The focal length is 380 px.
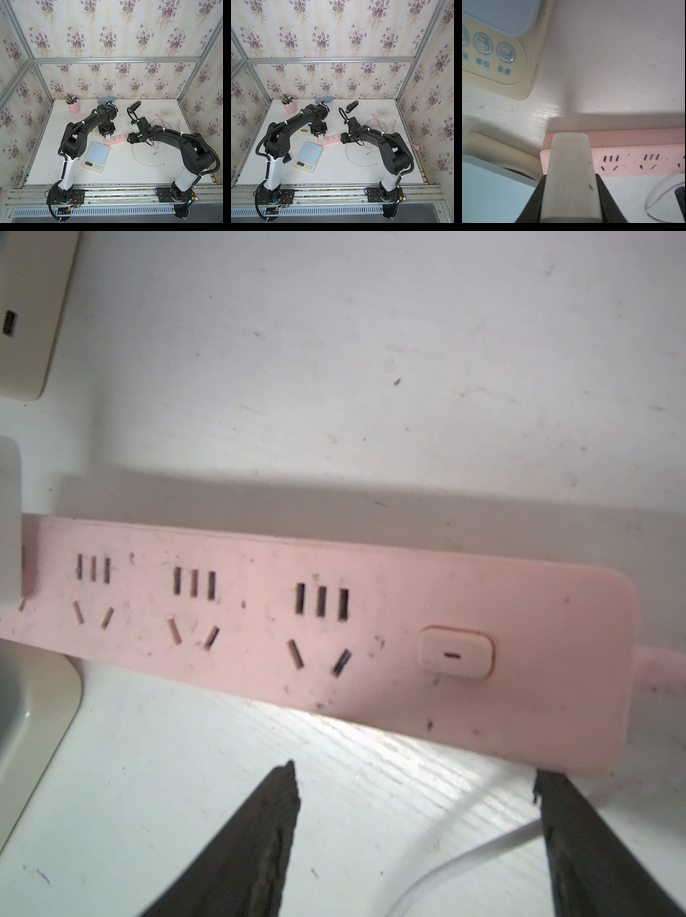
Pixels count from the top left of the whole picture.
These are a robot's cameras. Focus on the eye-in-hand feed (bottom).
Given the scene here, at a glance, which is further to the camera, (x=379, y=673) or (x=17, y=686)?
(x=17, y=686)

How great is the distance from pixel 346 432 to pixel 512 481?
0.05 m

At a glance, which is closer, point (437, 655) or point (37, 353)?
point (437, 655)

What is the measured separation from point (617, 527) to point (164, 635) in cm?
13.4

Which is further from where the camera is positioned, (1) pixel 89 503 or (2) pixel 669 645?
(1) pixel 89 503

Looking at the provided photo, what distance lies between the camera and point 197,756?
0.17 m

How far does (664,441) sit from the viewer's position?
86 mm

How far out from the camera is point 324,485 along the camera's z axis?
5.09 inches

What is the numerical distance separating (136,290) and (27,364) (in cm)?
5.6

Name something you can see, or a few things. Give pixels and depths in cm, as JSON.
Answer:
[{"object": "pink power strip", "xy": [541, 617], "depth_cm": 7.9}]

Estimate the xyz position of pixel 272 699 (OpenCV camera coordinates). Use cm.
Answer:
(-1.8, 3.2, 11.1)

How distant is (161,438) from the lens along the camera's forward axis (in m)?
0.16

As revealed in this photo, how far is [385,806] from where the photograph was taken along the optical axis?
0.427ft

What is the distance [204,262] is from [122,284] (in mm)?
41

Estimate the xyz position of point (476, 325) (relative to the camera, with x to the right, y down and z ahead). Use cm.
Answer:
(3.9, -6.7, 10.5)

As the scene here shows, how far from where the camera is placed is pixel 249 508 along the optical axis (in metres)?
0.14

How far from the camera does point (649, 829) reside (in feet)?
0.30

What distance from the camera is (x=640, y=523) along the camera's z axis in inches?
3.53
